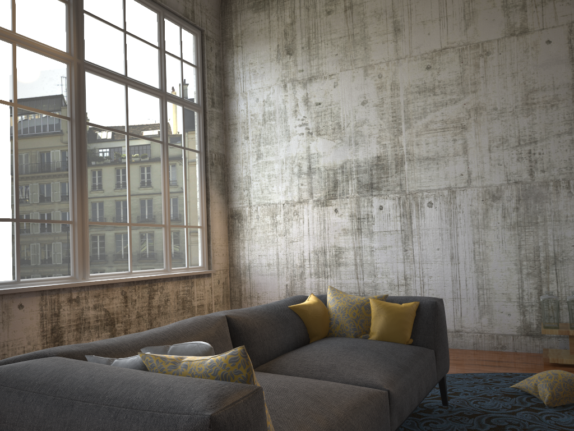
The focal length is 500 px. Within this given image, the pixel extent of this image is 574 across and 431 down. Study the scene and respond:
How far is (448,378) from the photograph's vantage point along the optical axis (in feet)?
14.7

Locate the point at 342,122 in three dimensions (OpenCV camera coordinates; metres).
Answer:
(0.72, -1.42, 6.45)

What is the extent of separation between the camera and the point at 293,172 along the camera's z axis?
6775 millimetres

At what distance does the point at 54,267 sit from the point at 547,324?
481 cm

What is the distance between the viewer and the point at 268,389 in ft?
7.33

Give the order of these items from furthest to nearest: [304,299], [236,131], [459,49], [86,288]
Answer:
[236,131] > [459,49] > [86,288] > [304,299]

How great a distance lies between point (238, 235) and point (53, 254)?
9.41ft

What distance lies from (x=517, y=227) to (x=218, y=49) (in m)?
4.75

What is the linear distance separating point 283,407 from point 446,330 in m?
1.95

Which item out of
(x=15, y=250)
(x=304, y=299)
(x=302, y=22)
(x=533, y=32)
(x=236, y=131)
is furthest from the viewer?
(x=236, y=131)

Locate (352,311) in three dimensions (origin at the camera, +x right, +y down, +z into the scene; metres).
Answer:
(0.47, 0.57, 3.56)

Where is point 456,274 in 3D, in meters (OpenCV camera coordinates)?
(1.97, 0.50, 5.78)

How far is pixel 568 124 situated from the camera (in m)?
5.28

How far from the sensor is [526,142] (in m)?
5.47

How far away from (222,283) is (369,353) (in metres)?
4.32

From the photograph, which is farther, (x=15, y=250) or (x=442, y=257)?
(x=442, y=257)

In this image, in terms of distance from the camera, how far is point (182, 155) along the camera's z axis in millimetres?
6536

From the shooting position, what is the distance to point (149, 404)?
140 centimetres

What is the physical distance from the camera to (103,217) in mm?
5313

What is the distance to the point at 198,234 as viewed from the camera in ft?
22.2

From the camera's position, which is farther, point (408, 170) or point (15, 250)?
point (408, 170)

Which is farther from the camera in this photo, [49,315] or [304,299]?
[49,315]

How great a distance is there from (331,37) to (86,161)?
3526 mm
